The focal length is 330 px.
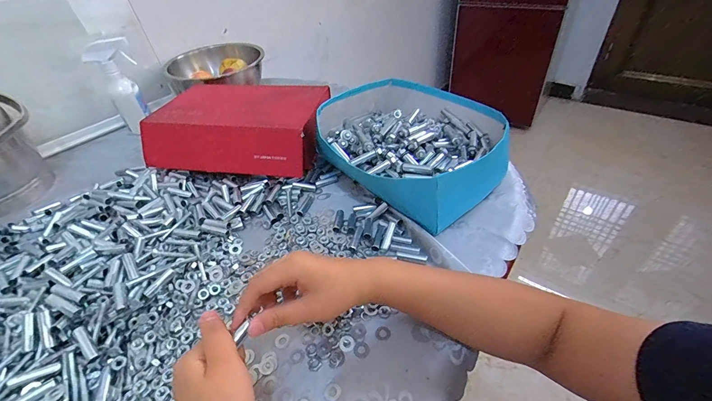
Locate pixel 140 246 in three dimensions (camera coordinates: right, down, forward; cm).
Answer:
(-28.9, 6.2, 43.9)

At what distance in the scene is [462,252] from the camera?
1.414 feet

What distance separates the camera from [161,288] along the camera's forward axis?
40.3 centimetres

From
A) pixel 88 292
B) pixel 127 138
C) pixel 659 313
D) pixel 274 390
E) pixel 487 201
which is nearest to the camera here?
pixel 274 390

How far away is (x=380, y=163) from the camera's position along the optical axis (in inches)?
18.53

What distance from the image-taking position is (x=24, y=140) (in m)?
0.574

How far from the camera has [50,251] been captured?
445 millimetres

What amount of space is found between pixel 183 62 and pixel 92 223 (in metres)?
0.481

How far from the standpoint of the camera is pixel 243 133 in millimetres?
536

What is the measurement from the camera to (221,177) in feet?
1.894

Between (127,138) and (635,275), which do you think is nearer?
(127,138)

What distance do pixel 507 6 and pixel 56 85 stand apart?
1678mm

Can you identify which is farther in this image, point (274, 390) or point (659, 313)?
point (659, 313)

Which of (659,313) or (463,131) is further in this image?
(659,313)

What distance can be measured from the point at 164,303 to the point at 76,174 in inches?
16.30

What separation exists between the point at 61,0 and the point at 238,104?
43.4cm

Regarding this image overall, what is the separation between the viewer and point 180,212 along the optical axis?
1.622 feet

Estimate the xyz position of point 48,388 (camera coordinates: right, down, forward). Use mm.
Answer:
(-302, 184, 322)

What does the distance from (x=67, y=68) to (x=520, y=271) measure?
7.211 feet

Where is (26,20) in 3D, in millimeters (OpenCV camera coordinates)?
(-638, -349, 636)

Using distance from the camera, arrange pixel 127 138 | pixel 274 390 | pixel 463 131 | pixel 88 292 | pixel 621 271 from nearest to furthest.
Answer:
pixel 274 390, pixel 88 292, pixel 463 131, pixel 127 138, pixel 621 271

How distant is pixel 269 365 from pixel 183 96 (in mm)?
526

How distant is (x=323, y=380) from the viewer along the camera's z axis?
33.1 centimetres
